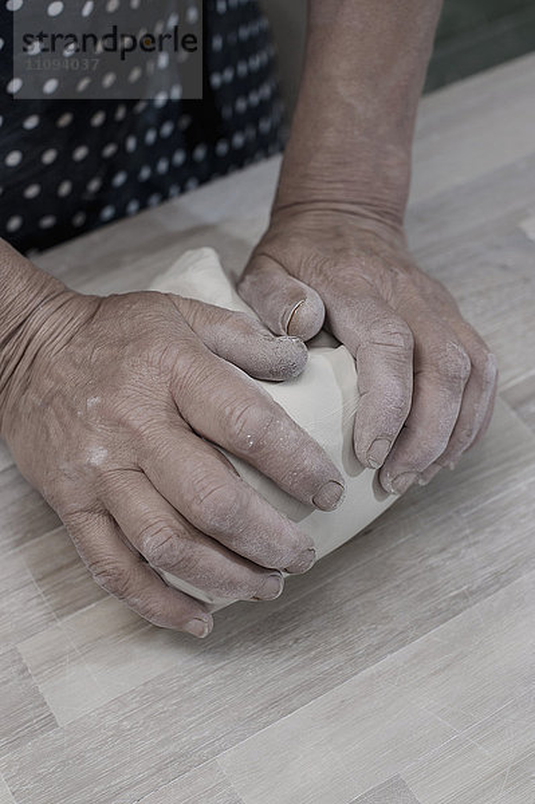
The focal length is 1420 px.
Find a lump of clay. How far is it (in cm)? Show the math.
Position in the image: (306, 406)
Endpoints: (209, 248), (349, 538)
Size in the image = √((349 - 209)² + (538 - 248)²) = 322 px
Real size ≈ 16.5 cm
Depth = focal length × real size / size in the image = 1420 × 16.5 / 322 = 72.8 cm
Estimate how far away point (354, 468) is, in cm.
72.4
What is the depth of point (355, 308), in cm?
74.6
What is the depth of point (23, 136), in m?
0.839
